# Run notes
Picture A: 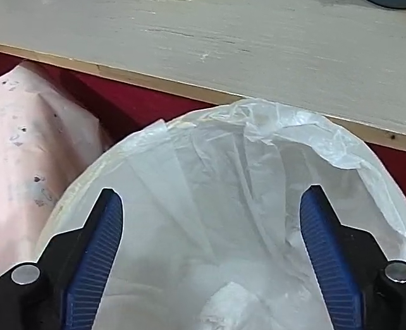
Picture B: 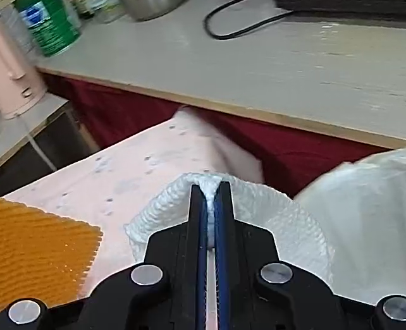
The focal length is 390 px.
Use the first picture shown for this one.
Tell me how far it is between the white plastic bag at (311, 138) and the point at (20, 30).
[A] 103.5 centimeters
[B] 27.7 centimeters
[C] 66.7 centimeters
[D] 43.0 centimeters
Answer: [D]
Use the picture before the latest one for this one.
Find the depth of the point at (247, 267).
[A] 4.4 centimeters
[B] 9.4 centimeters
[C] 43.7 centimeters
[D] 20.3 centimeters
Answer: [C]
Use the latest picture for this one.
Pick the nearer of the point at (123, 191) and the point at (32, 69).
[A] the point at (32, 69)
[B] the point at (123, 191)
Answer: [B]
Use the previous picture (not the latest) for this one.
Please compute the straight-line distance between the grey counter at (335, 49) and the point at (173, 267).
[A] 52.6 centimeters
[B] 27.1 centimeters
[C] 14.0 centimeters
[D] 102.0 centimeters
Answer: [B]
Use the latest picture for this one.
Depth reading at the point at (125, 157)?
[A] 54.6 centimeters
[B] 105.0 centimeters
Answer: [A]
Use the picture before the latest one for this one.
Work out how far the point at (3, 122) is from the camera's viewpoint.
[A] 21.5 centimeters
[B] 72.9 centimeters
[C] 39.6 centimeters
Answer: [C]
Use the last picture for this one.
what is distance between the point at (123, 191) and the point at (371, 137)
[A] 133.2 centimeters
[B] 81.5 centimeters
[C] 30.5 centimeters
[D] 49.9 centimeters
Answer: [C]
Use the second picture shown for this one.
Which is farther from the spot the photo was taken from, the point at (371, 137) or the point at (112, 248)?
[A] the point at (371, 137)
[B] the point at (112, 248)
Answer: [B]
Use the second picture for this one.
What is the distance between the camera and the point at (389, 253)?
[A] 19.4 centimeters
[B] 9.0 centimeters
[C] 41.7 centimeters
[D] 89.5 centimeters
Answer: [C]
